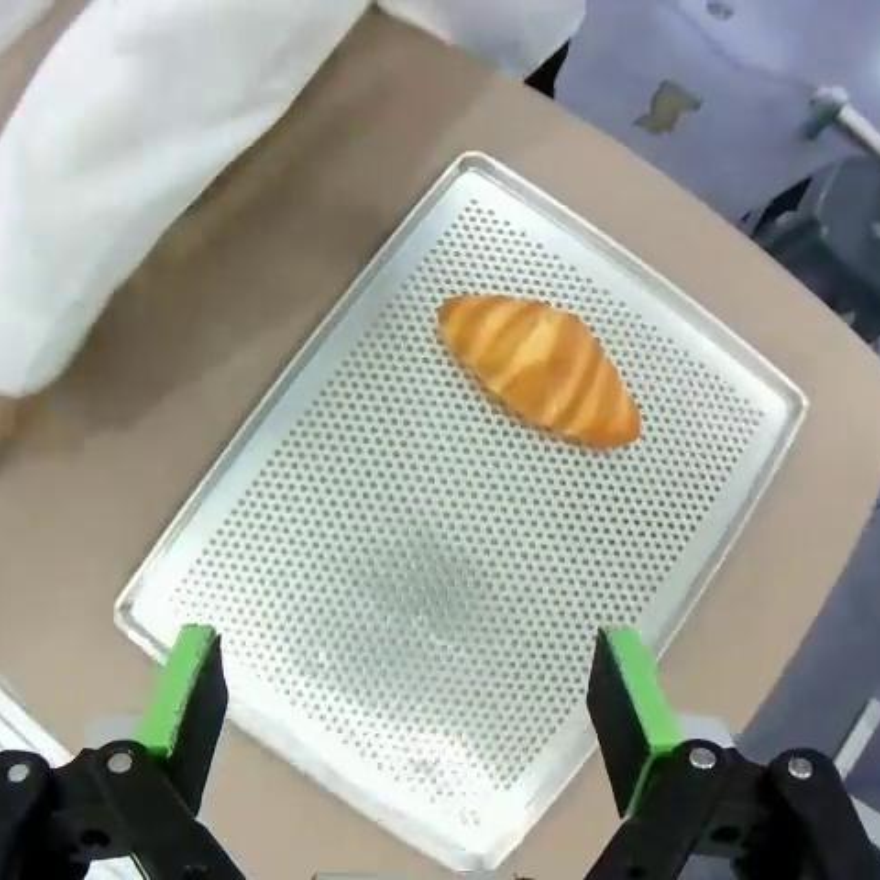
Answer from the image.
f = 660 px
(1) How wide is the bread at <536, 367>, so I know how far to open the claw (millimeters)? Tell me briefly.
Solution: Side to side, the width of the bread at <536, 367> is about 73 mm.
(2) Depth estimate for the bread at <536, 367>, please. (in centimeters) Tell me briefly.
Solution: In this image, the depth of the bread at <536, 367> is roughly 38.1 cm.
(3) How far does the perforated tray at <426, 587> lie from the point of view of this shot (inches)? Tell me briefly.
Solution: The perforated tray at <426, 587> lies at roughly 16.3 in from the camera.
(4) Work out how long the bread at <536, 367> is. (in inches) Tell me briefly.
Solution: Lengthwise, the bread at <536, 367> comes in at around 5.2 in.
